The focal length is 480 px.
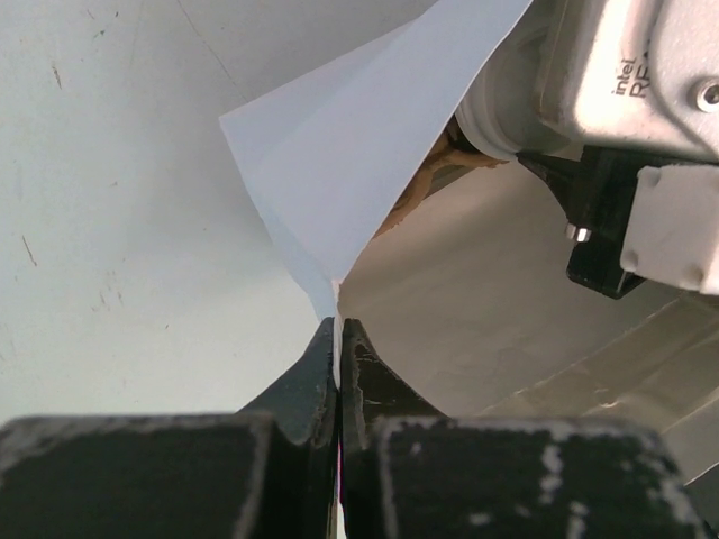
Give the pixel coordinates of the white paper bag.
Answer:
[364, 147]

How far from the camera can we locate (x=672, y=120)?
0.268ft

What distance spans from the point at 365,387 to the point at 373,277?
0.228 m

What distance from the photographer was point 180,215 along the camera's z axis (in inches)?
14.46

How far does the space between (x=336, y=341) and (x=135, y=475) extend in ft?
0.304

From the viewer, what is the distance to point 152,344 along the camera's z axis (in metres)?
0.361

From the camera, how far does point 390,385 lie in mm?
91

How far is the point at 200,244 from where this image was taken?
366 millimetres

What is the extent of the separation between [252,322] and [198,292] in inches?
1.87

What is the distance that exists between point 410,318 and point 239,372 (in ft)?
0.464

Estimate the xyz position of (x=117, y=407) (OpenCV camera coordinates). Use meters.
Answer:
(-0.184, 0.104, 0.359)

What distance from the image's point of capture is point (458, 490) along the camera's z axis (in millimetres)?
31

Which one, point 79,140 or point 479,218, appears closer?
point 479,218

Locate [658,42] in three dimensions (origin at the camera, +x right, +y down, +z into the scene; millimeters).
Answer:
(47, -36, 76)

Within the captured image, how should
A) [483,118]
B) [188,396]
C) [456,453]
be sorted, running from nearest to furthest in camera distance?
[456,453]
[483,118]
[188,396]

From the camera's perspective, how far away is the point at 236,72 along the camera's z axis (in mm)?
374

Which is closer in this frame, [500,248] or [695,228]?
[695,228]

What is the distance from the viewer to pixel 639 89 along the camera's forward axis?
0.081m
